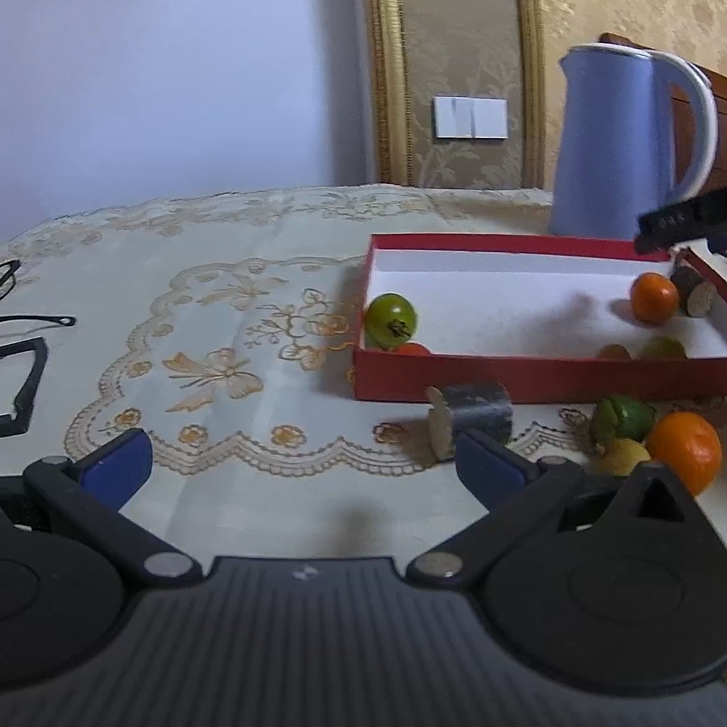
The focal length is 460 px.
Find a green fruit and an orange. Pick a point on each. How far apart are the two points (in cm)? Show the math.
Green fruit: pixel (391, 318), depth ≈ 28.1 cm
Orange: pixel (652, 293), depth ≈ 27.8 cm
Gap in the image plane ≈ 21.2 cm
Depth gap = 28.1 - 27.8 = 0.3 cm
Straight-line distance = sqrt(gap in the image plane^2 + depth gap^2) = sqrt(21.2^2 + 0.3^2) = 21.2 cm
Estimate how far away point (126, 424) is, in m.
0.249
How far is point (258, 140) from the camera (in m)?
0.947
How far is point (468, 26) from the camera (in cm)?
78.5
